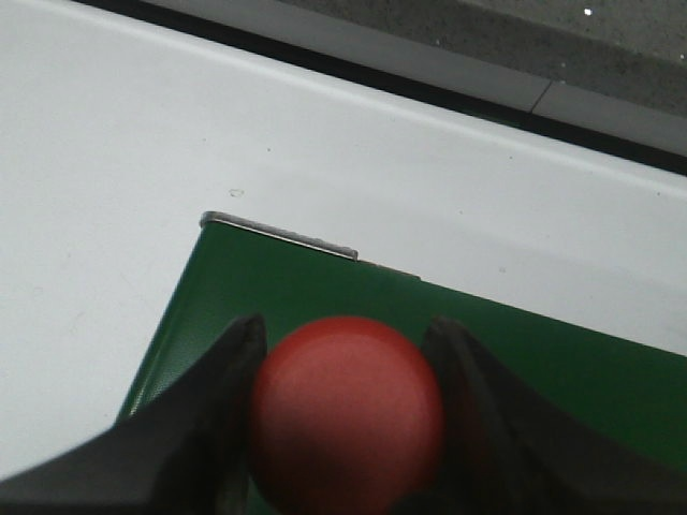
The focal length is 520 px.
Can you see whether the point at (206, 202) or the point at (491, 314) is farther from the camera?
the point at (206, 202)
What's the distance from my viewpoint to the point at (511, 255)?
0.341 metres
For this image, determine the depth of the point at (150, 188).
0.336 metres
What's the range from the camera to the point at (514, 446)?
0.074 metres
